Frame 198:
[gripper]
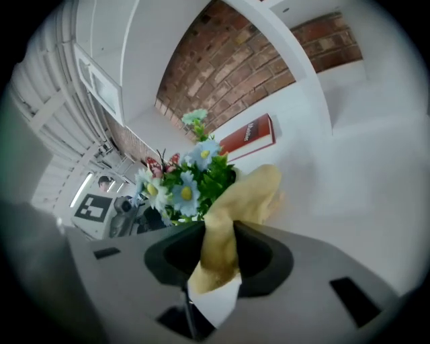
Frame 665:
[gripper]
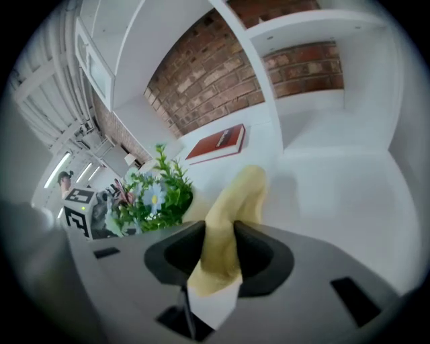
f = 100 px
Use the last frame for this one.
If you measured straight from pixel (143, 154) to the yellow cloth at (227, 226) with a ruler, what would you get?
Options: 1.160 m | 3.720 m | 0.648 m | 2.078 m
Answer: 2.078 m
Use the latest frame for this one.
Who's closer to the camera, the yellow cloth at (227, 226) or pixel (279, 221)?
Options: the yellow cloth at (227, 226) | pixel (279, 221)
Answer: the yellow cloth at (227, 226)
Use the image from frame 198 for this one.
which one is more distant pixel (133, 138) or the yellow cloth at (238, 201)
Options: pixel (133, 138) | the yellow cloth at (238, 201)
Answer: pixel (133, 138)
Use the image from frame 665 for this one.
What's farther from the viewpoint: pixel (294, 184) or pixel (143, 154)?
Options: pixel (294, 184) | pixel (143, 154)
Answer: pixel (143, 154)
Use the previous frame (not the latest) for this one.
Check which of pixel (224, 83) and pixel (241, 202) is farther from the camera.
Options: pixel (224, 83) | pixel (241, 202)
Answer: pixel (224, 83)
